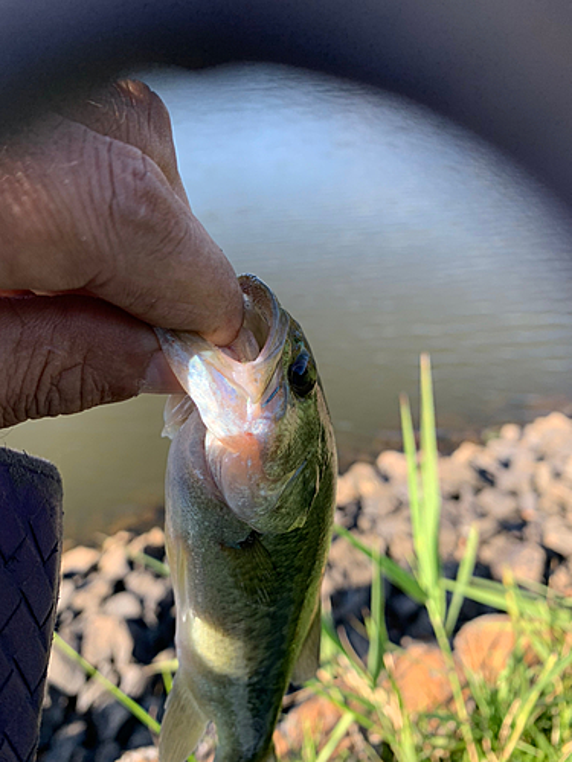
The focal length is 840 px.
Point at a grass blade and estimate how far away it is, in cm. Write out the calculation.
Location: (430, 488)
Edge pixels: (424, 354), (443, 613)
Size in the image = √((443 - 424)² + (613 - 354)²) = 260 px
Physical size ≈ 16.0 cm
Depth = focal length × physical size / size in the image = 840 × 16.0 / 260 = 51.7 cm
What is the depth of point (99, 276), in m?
0.30
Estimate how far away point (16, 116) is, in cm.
19.9
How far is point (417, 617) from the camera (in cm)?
74.0
